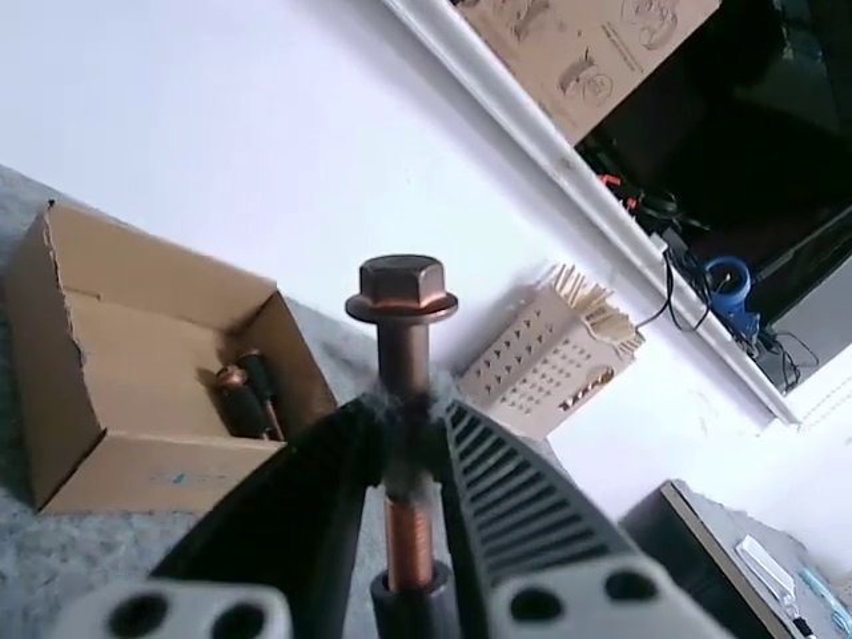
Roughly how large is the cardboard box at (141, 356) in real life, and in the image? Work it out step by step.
Physical size ≈ 16.4 cm
Edge pixels: (16, 372), (300, 336)
Size in pixels = sqrt((300 - 16)^2 + (372 - 336)^2) = 286 px
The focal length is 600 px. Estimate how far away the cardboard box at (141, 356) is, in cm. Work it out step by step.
Distance from the camera = focal length * physical size / size in pixels = 600 * 16.4 / 286 = 34.4 cm
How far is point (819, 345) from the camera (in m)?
1.23
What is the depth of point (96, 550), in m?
0.24
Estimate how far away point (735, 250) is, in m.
1.08
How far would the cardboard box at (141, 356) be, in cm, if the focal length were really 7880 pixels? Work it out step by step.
Distance from the camera = focal length * physical size / size in pixels = 7880 * 16.4 / 286 = 451.9 cm
